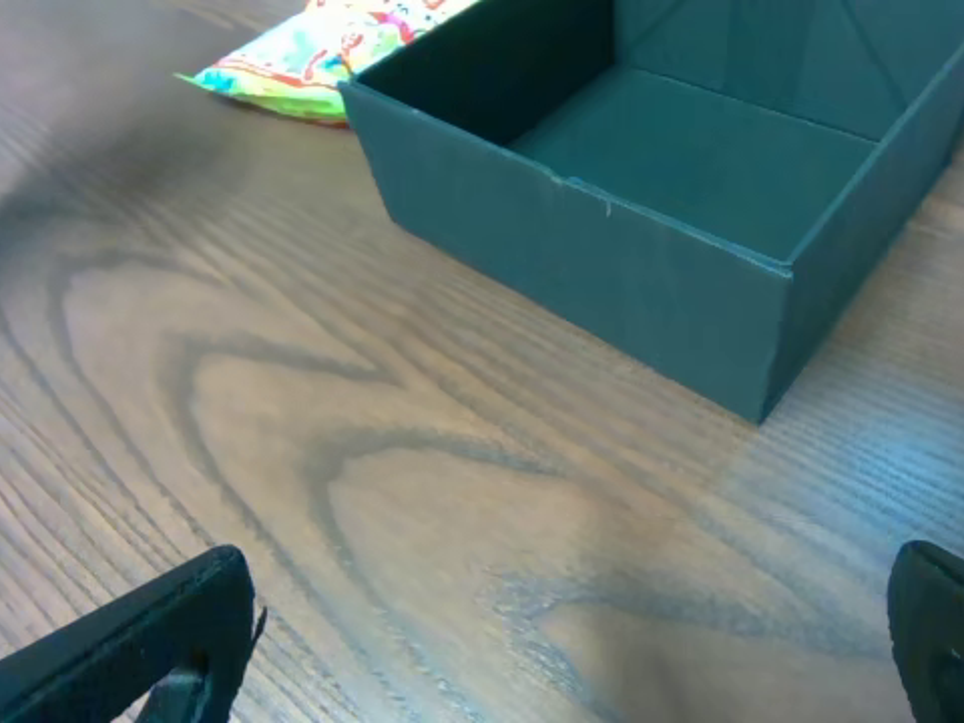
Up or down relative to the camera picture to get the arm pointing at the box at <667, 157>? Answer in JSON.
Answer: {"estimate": "up"}
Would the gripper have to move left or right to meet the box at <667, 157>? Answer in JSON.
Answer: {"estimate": "right"}
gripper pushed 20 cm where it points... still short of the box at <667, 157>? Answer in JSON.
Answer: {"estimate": true}
